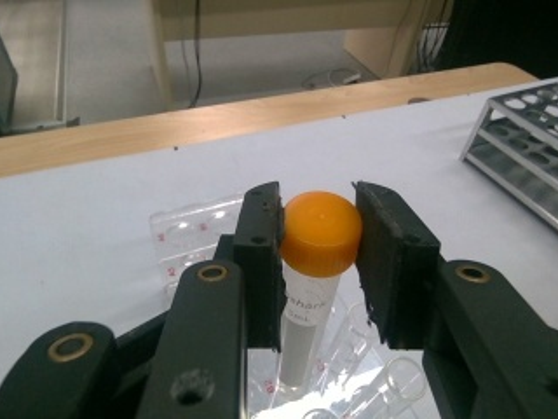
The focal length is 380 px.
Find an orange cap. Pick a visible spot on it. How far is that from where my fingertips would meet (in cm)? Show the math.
Where the fingertips would meet: pixel (312, 216), depth: about 11.2 cm
Orange cap: pixel (321, 215), depth: about 10.1 cm
Forward = object depth - fingertip depth = 10.1 - 11.2 = -1.1 cm
Right of the fingertips: about 0.2 cm
Down from the fingertips: about 0.0 cm
Distance = sqrt(forward^2 + right^2 + down^2) = sqrt((-1.1)^2 + 0.2^2 + 0.0^2) = 1.1 cm
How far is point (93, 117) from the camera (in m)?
1.623
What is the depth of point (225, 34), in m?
1.439
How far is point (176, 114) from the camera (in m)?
0.467
